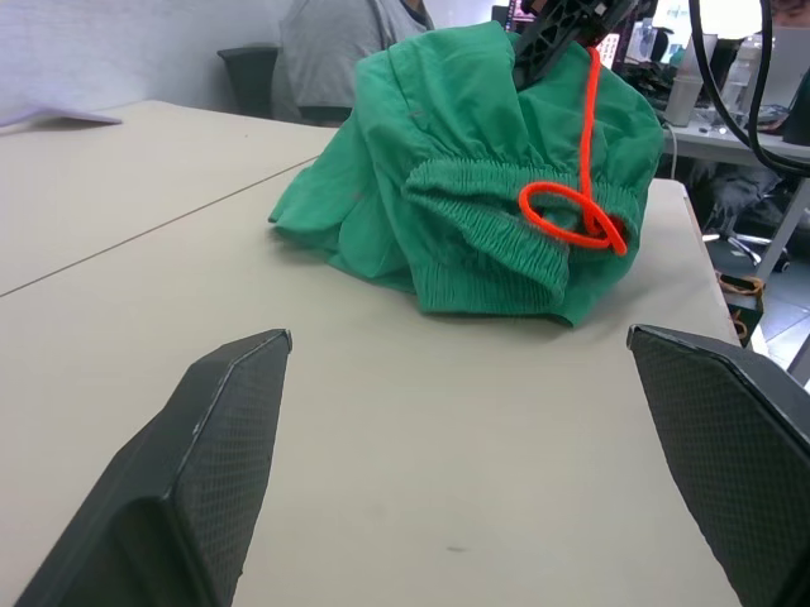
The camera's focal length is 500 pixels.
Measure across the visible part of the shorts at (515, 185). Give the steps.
Real size ≈ 20.1 cm
Edges: (354, 104), (638, 247)
Size in pixels = √((638 - 354)² + (247 - 104)²) = 318 px
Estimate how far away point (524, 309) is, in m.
0.279
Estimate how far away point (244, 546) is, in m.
0.072
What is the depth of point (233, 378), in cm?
7.3
